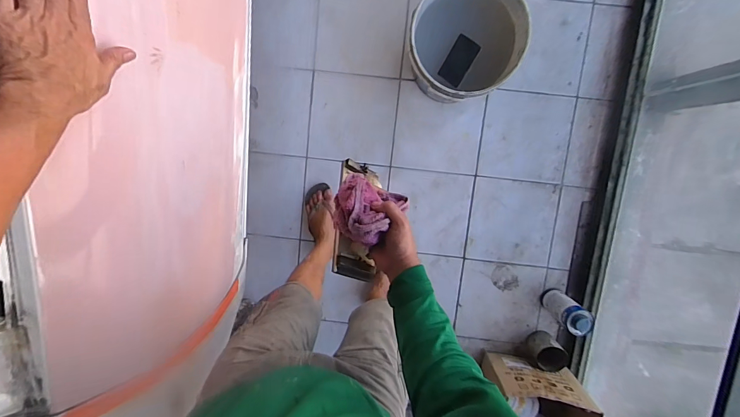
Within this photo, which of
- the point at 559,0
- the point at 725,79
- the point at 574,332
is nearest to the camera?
the point at 725,79

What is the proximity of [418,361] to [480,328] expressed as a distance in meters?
0.975

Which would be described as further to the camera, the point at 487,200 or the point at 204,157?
the point at 487,200

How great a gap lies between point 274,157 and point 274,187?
0.360 ft

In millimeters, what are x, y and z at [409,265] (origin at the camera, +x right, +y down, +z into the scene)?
(62, 89, 578)

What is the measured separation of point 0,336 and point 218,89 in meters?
0.535

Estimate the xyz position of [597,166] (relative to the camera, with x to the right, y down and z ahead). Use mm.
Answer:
(784, -145, 1276)

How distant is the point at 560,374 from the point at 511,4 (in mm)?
1171

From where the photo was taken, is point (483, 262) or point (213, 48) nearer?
point (213, 48)

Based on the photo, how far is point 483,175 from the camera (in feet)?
4.362

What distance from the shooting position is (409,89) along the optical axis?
1.288 m

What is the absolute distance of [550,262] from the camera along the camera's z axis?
4.359 ft

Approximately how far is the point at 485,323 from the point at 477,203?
455 millimetres

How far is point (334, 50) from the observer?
1293 millimetres

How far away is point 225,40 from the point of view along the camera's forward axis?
784mm

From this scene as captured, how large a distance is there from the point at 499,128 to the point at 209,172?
0.987 m

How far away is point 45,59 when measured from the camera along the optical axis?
0.378m

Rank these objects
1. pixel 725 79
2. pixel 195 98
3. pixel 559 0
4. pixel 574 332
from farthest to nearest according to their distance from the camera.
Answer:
pixel 559 0 > pixel 574 332 > pixel 725 79 > pixel 195 98

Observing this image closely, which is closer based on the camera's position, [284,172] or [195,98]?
[195,98]

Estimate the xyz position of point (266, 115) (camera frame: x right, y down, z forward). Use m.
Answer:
(-0.378, -0.337, 1.348)

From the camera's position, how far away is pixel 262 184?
1.377 metres

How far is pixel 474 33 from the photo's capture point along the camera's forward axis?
1021 mm

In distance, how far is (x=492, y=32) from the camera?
3.333 ft
